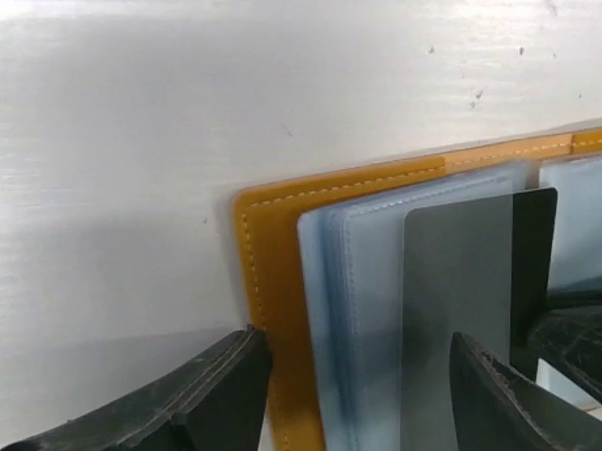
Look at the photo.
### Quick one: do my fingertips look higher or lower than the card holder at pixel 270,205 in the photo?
Lower.

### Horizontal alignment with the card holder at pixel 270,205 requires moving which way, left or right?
Left.

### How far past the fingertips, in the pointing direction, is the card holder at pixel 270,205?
0.8 in.

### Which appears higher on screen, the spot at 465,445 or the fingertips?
The fingertips.

